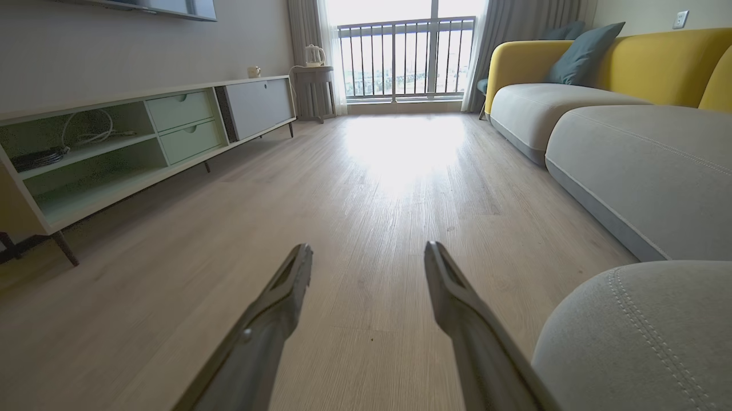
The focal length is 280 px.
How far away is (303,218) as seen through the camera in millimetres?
1154

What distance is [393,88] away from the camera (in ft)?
11.049

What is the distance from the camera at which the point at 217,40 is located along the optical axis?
6.506ft

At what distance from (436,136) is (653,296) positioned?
7.001 feet

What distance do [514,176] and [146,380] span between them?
1550 millimetres

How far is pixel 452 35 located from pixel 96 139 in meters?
3.297

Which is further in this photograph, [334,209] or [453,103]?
[453,103]

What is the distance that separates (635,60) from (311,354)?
2098mm

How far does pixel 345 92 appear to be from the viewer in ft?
10.806

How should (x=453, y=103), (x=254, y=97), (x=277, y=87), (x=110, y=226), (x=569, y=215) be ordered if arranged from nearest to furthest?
(x=569, y=215), (x=110, y=226), (x=254, y=97), (x=277, y=87), (x=453, y=103)

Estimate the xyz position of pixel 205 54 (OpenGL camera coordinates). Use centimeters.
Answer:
(-108.5, 102.4, -189.1)

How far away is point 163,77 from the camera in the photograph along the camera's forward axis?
1.591 metres

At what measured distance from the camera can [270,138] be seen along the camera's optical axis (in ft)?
8.316

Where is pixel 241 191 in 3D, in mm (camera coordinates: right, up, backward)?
(-635, 66, -1449)

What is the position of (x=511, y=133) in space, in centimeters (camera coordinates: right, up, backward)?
(93.1, 44.9, -177.9)

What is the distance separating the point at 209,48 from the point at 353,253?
1.908 meters

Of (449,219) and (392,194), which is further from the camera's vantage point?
(392,194)

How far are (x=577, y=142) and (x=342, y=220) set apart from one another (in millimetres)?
941

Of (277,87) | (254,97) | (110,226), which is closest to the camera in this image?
(110,226)

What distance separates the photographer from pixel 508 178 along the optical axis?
4.536 ft

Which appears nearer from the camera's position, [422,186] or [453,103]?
[422,186]

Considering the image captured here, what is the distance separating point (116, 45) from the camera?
133.7cm

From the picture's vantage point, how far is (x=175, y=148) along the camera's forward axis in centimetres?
131.8
